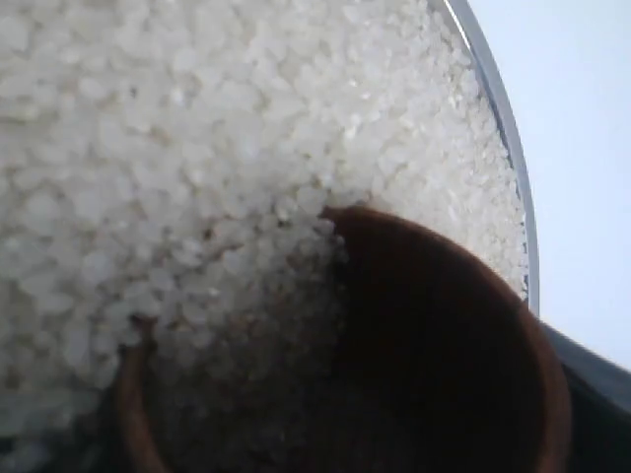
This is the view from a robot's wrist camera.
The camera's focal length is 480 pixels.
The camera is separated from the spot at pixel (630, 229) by 24.1 cm.
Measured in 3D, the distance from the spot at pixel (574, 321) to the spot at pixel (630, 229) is 6.3 cm.
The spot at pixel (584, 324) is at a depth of 22.0 cm.
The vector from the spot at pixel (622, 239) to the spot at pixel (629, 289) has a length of 2.6 cm.
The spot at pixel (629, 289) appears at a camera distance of 24.2 cm.
